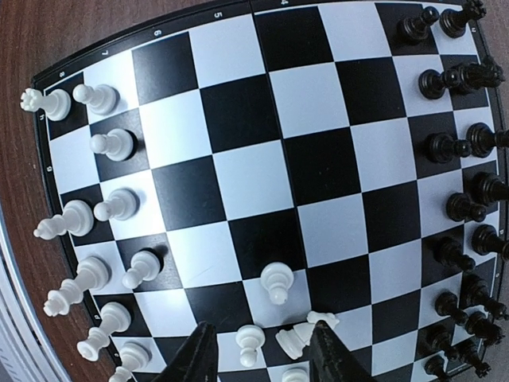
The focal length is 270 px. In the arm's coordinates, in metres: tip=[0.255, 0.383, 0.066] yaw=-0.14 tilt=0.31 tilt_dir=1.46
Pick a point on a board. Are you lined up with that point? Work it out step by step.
Board: at (246, 151)
Where the gripper would land: (263, 290)
Error right in the image ≈ -0.007 m
Error up in the image ≈ 0.068 m
Image right, in the arm's axes = (cos(yaw), sin(yaw)) = (cos(-0.14), sin(-0.14)) = (0.990, -0.140)
Image up, in the arm's axes = (-sin(yaw), cos(yaw)) = (0.140, 0.990)
Move = error right · image right + error up · image up = -0.007 · (0.990, -0.140) + 0.068 · (0.140, 0.990) = (0.003, 0.068) m
New position = tip + move = (0.255, 0.383) + (0.003, 0.068) = (0.258, 0.451) m
Length of the move = √(0.003² + 0.068²) = 0.068 m
Lined up (within 0.02 m)? 0.068 ≥ 0.02, so no
